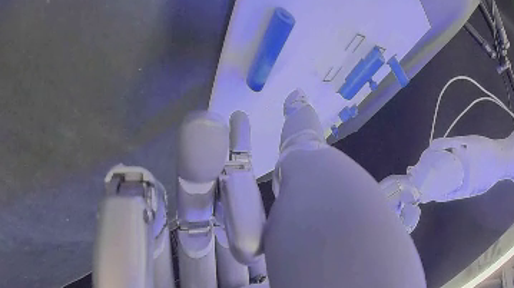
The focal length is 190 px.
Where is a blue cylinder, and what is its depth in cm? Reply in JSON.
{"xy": [279, 25], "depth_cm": 9.8}
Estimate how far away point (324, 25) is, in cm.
13.4
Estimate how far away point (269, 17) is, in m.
0.105
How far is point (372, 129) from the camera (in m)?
0.832
